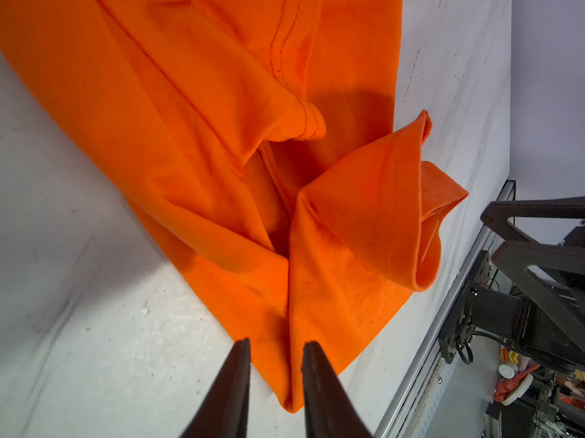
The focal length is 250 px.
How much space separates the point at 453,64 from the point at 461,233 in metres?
0.226

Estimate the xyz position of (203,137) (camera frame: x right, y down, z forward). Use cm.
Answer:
(-4.0, -3.5, 10.8)

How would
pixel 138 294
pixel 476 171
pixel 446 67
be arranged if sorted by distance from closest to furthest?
pixel 138 294
pixel 446 67
pixel 476 171

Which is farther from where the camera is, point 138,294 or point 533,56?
point 533,56

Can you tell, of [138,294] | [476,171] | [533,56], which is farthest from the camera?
[533,56]

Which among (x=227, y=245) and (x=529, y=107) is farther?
(x=529, y=107)

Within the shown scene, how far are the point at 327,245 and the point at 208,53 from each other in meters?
0.105

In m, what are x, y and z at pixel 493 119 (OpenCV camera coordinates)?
(0.340, -0.159, 0.431)

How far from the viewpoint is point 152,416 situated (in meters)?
0.124

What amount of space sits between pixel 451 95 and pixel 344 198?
0.283 metres

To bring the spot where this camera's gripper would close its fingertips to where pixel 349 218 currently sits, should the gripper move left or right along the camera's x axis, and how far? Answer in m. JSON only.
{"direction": "right", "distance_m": 0.031}

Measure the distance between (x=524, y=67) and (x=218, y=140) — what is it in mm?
604

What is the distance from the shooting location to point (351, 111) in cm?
17.2

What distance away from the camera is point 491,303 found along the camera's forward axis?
0.395 m

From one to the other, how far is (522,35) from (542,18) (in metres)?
0.027

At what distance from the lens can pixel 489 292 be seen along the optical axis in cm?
41.0

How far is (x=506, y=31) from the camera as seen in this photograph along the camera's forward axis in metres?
0.413

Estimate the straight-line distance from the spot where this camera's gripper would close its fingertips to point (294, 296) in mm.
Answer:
48

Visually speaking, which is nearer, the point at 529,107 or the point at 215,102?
the point at 215,102

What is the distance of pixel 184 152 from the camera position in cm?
10.6

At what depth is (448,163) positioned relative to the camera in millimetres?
325

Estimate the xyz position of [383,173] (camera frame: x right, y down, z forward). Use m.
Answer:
(0.043, -0.020, 0.119)

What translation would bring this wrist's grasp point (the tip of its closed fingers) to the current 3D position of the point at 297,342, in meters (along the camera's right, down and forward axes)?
(0.007, 0.021, 0.054)

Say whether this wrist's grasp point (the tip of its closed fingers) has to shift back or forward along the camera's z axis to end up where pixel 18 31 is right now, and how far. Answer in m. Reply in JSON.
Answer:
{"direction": "back", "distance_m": 0.030}

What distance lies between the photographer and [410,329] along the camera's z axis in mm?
316

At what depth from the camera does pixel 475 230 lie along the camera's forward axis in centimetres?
43.7

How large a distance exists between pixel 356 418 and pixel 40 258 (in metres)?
0.118
